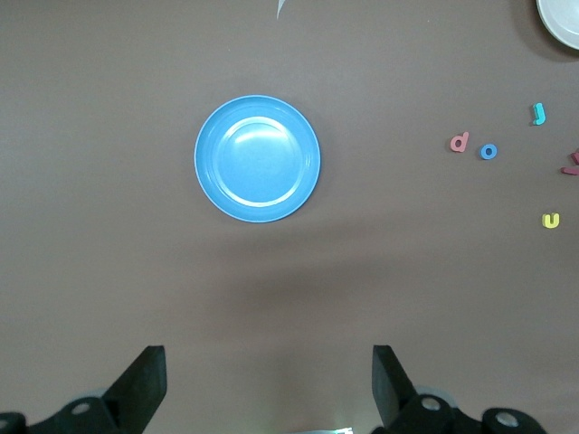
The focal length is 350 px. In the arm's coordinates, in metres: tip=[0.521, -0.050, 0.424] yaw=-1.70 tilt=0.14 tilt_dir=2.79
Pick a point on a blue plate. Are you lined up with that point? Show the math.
Blue plate: at (256, 158)
Where the gripper would land: (293, 202)
Offset right in the image ≈ -0.059 m
Offset up in the image ≈ 0.070 m
Image right, in the arm's axes = (cos(yaw), sin(yaw)) = (cos(-1.70), sin(-1.70)) = (-0.129, -0.992)
Image up, in the arm's axes = (-sin(yaw), cos(yaw)) = (0.992, -0.129)
Move = offset right × image right + offset up × image up = -0.059 × (-0.129, -0.992) + 0.070 × (0.992, -0.129) = (0.077, 0.049) m
Target = tip + move = (0.521, -0.050) + (0.077, 0.049) = (0.598, -0.001) m
Length of the move = √(0.077² + 0.049²) = 0.091 m
Lined up (within 0.02 m)? 0.091 ≥ 0.02, so no
